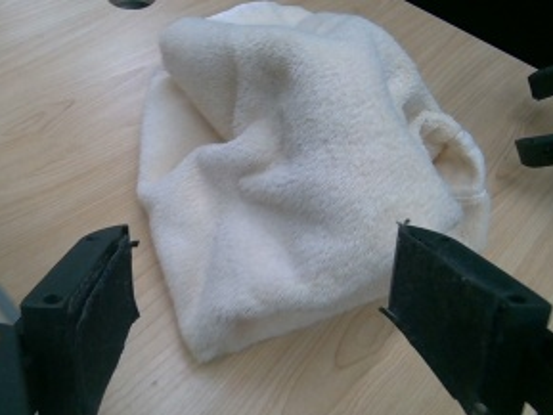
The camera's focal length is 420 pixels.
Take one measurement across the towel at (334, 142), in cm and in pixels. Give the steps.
Actual span ≈ 19.1 cm
Endpoints: (145, 206), (439, 108)
Apparent span = √((439 - 145)² + (206 - 108)²) = 310 px
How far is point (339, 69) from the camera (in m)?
0.210
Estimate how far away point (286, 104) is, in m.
0.219
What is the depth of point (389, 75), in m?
0.232
